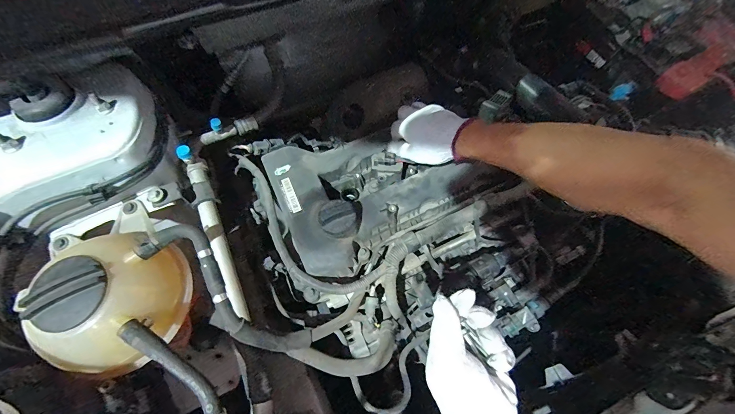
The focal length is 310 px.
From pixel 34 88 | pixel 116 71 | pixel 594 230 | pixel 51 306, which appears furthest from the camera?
pixel 594 230

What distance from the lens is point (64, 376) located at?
1.099 ft

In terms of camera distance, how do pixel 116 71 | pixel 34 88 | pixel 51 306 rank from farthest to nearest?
pixel 116 71 → pixel 34 88 → pixel 51 306

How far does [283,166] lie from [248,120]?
116mm

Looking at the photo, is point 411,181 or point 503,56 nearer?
point 411,181

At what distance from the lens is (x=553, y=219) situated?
1.947 feet

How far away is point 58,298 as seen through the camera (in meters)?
0.302

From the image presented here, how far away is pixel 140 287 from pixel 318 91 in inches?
22.90

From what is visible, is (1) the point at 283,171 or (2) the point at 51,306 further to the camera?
(1) the point at 283,171

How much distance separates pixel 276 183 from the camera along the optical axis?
1.668 feet

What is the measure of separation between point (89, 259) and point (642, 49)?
854mm

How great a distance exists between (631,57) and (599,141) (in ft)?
1.283

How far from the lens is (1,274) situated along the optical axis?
1.259 feet

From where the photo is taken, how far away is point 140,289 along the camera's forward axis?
1.132 feet

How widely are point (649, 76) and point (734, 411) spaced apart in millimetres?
510

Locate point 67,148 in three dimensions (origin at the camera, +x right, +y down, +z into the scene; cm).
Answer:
(-36.8, -7.2, 38.2)

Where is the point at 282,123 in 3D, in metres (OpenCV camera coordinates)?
(-0.216, -0.210, 0.787)

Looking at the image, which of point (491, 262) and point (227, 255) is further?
point (491, 262)

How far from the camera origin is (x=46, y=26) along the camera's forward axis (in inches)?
16.20

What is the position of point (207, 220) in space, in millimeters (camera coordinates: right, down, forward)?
(-231, 19, 450)

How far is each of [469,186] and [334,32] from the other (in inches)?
18.54

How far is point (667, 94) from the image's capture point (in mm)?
514

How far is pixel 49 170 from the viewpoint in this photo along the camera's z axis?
0.373 meters
